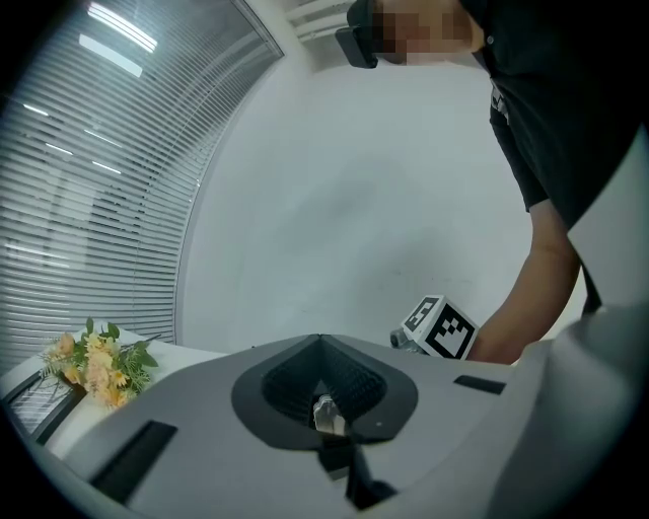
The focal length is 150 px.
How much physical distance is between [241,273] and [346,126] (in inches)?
35.10

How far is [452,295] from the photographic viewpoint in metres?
0.40

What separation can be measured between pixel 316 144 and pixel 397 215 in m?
0.53

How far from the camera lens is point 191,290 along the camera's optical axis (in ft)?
1.67

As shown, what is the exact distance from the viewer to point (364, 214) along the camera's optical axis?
537mm

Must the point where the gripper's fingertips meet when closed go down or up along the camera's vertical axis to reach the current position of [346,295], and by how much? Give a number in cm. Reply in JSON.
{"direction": "down", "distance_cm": 7.8}

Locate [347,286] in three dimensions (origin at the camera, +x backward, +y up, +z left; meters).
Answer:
(-0.532, -0.099, -0.078)

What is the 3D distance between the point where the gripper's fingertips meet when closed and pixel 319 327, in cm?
49.1

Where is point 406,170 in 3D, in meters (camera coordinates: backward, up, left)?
(-0.495, 0.333, -0.306)

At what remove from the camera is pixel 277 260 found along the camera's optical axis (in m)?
0.64

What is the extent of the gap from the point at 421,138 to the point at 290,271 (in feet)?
2.59

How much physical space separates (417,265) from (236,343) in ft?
2.97

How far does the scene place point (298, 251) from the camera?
613mm

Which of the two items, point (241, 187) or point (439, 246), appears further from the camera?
point (241, 187)

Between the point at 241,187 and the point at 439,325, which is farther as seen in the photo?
the point at 241,187

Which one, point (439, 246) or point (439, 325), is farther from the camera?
point (439, 246)

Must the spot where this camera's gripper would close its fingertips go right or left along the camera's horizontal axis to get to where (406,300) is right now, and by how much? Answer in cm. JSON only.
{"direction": "right", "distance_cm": 25.6}

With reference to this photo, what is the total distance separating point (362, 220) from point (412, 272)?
24.9cm

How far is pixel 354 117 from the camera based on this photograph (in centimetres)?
59.8

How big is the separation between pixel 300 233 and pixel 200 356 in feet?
1.76

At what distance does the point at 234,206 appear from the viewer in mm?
640

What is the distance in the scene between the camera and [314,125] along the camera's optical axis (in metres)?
0.68

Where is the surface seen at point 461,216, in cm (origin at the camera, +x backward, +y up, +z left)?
(-41.2, 14.4, -46.7)

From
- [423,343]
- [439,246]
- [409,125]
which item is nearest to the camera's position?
[423,343]

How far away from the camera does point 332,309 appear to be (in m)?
0.54

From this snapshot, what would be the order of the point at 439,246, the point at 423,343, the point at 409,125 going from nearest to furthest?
the point at 423,343 → the point at 439,246 → the point at 409,125

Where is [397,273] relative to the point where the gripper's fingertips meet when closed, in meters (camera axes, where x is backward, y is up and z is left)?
(-0.368, 0.005, -0.229)
